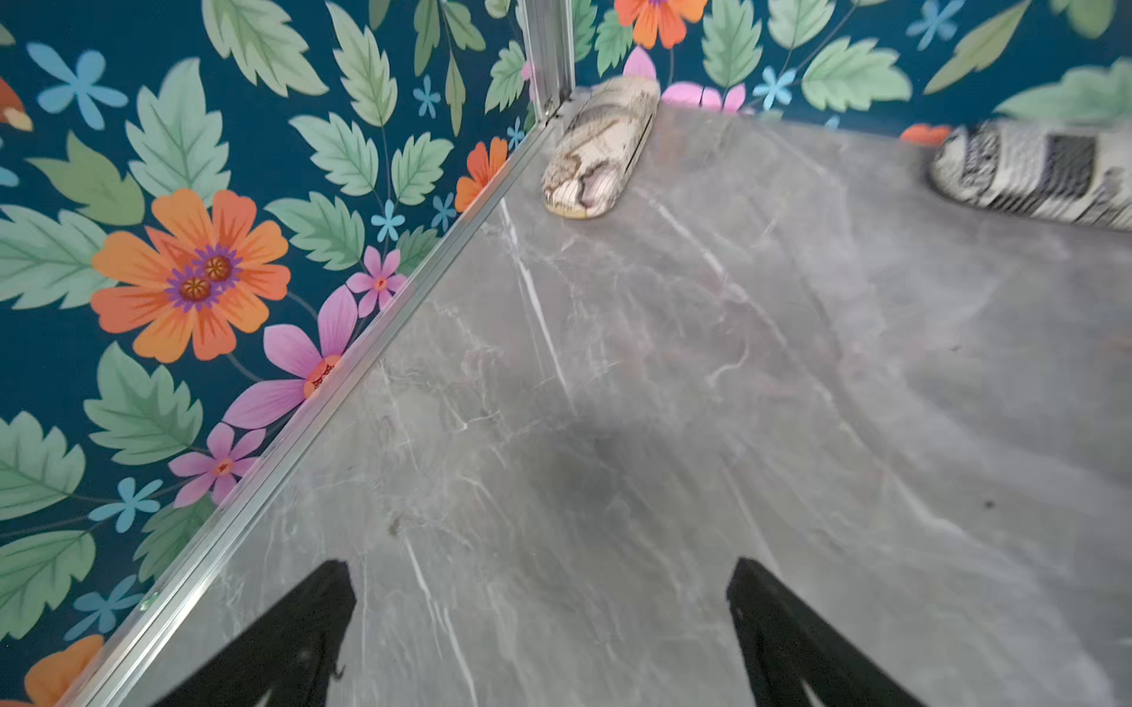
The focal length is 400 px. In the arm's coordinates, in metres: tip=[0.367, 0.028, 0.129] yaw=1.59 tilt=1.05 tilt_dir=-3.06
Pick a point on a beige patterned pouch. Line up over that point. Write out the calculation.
Beige patterned pouch: at (596, 154)
Going straight down, the gripper lands at: (576, 605)
Error right in the image ≈ 0.028 m
Error up in the image ≈ 0.300 m
Image right, in the arm's axes = (cos(yaw), sin(yaw)) = (cos(1.59), sin(1.59)) = (-0.019, 1.000)
Image up, in the arm's axes = (-sin(yaw), cos(yaw)) = (-1.000, -0.019)
Move = error right × image right + error up × image up = 0.028 × (-0.019, 1.000) + 0.300 × (-1.000, -0.019) = (-0.301, 0.022) m
Goal = tip + move = (0.367, 0.028) + (-0.301, 0.022) = (0.066, 0.050) m
Distance to move = √((-0.301)² + 0.022²) = 0.302 m
Lined up to begin with (within 0.02 m)? 0.302 ≥ 0.02, so no
